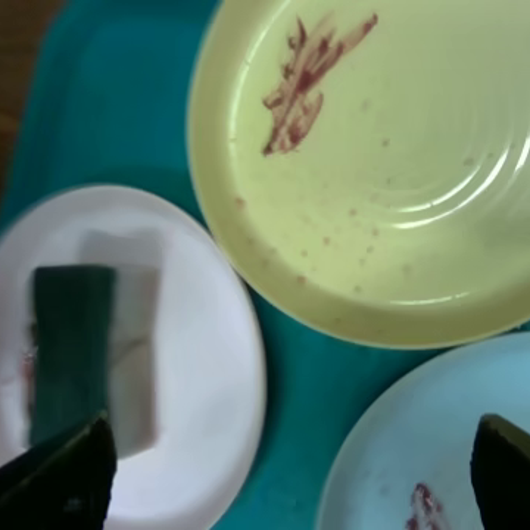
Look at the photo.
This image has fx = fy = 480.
Query: how far is the hand from the green sponge @ (75,289) at the finger tips
In centimeters, please. Just the number.
Result: 17
Query: Which way and how far, on each of its three axes, should the hand travel to reach the yellow-green plate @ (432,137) (centimeters)? Just the number. Count right and down and forward as positive.
Result: (6, -3, 14)
